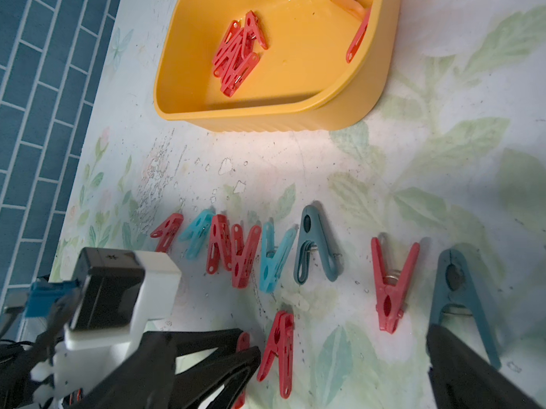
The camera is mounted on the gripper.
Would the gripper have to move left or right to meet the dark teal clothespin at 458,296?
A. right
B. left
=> A.
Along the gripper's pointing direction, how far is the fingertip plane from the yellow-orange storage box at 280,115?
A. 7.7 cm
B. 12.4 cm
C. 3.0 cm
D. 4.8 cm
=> B.
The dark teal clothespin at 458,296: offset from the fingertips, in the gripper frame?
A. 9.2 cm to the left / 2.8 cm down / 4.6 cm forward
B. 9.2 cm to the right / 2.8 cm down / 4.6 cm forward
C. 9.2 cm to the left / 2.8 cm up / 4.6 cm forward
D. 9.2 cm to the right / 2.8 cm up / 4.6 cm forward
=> B.
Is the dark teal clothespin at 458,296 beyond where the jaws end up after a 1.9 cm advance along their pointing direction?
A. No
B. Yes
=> B.
